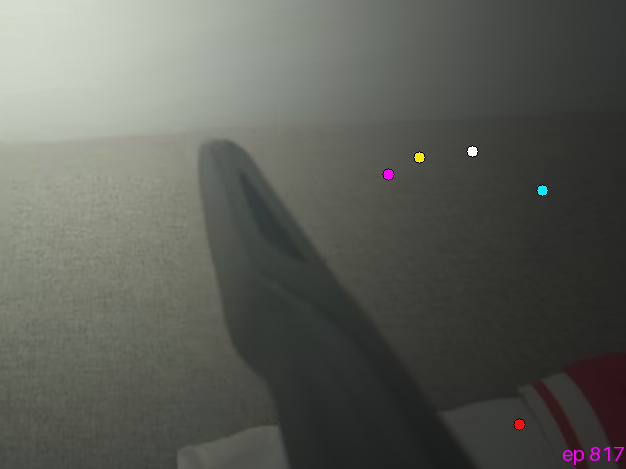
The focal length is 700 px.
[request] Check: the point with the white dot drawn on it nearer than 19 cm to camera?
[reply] Nope
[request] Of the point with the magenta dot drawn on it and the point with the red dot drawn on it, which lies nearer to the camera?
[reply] The point with the red dot drawn on it
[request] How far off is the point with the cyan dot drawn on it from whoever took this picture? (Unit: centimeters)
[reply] 41.9 cm
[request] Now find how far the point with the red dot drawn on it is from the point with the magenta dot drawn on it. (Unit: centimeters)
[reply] 17.5 cm
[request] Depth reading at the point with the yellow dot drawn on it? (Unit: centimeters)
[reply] 44.5 cm
